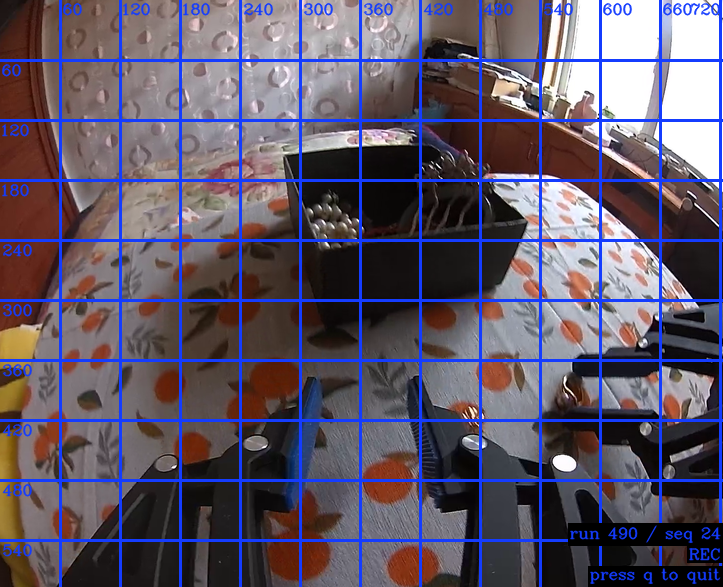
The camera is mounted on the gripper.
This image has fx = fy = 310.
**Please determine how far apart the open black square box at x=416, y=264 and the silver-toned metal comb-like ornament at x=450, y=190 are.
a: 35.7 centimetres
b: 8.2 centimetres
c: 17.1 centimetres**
b

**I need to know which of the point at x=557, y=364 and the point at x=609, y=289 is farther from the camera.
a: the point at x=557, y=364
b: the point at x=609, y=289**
b

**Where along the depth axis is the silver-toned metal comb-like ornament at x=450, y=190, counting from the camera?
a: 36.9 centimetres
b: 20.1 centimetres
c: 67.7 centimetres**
b

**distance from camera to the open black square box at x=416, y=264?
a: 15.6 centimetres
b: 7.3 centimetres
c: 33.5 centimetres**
a

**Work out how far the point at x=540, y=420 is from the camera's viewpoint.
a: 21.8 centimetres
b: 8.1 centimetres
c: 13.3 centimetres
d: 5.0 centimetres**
c

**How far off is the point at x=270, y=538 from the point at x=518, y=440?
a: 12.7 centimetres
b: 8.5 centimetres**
a

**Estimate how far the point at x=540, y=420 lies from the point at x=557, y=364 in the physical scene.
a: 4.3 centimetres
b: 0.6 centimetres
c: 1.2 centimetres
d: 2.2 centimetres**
a

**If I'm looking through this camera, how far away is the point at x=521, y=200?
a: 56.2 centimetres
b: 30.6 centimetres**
b

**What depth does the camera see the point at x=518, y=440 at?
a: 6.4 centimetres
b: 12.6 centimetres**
b

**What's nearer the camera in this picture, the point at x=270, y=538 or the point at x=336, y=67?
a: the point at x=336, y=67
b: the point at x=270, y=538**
b

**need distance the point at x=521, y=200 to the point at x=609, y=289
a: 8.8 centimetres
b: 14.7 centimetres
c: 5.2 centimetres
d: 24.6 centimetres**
b

